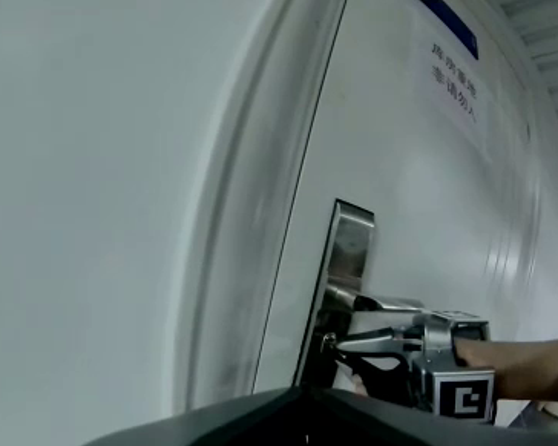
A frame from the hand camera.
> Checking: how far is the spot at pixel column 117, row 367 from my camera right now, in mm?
201 millimetres
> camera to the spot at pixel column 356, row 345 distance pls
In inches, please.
9.6 inches
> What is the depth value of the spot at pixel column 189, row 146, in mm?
240 millimetres
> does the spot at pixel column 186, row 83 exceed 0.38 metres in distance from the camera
no
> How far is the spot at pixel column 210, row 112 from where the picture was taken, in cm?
24.7 centimetres
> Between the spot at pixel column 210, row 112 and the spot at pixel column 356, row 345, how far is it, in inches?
12.5 inches
